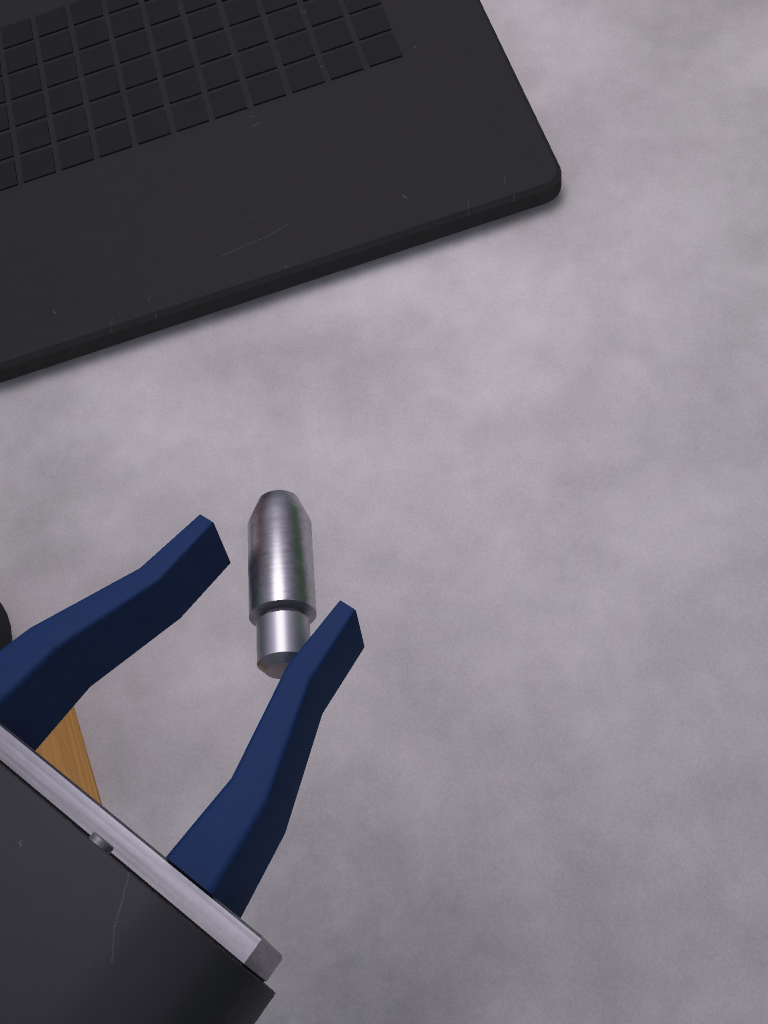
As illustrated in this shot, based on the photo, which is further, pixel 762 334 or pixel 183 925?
pixel 762 334

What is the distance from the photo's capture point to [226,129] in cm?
44.7

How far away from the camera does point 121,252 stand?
0.426 meters

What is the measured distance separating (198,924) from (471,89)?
1.234 feet

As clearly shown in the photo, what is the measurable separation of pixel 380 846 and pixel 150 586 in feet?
0.482

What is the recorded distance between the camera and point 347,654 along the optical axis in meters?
0.220

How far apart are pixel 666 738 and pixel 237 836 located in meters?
0.183

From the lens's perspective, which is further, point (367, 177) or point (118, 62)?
point (118, 62)

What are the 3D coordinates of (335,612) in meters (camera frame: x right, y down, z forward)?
(-0.011, 0.022, 0.213)

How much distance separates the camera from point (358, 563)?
0.363m

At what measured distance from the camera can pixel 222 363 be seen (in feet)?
1.341

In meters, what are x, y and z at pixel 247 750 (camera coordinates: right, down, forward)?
(-0.028, 0.049, 0.196)

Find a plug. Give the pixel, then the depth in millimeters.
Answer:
(280, 579), 221 millimeters

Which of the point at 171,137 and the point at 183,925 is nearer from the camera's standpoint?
the point at 183,925

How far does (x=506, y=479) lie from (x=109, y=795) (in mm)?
185

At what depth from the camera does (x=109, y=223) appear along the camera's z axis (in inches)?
17.10

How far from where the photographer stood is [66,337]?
1.352 feet

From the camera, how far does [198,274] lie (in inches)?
16.33
